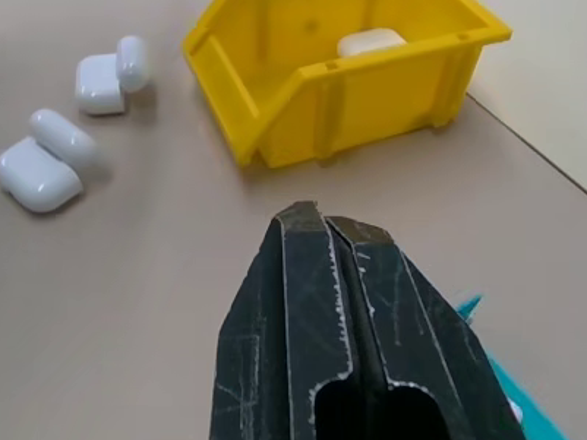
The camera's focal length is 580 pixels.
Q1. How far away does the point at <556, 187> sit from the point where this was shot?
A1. About 367 millimetres from the camera.

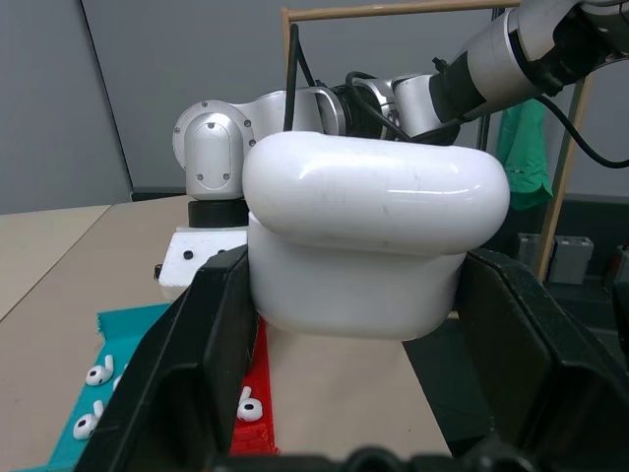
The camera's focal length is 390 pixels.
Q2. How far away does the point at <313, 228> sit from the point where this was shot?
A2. About 73 millimetres from the camera.

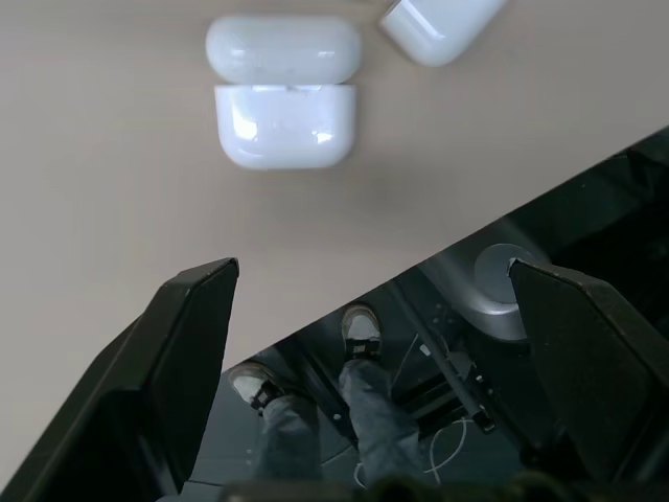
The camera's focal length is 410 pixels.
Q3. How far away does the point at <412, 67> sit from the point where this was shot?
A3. About 149 millimetres from the camera.

